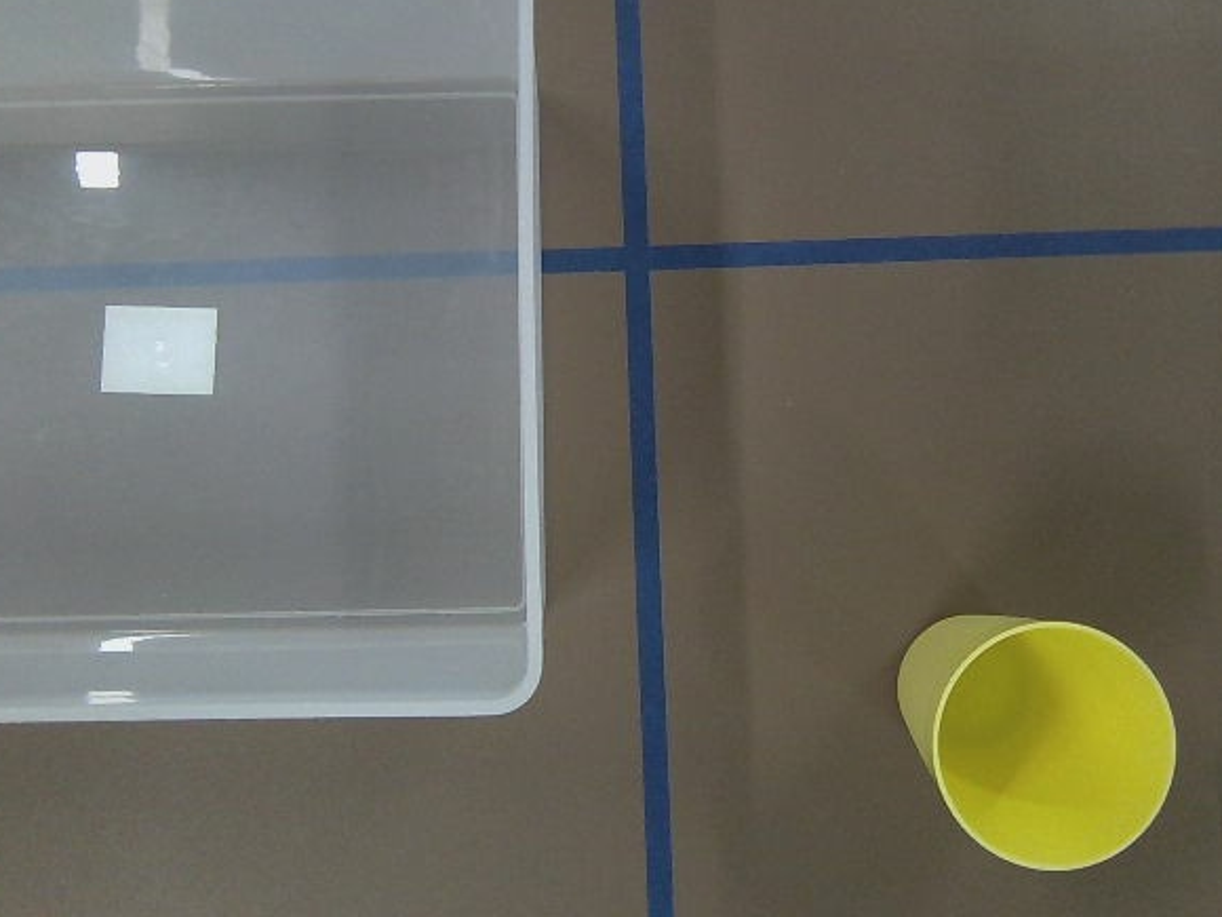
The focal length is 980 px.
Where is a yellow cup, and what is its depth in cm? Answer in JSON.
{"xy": [1050, 743], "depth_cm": 36.8}
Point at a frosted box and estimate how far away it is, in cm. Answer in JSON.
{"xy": [534, 435], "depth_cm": 29.8}
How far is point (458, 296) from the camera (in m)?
0.397
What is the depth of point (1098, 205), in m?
0.402
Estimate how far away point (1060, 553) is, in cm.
39.2
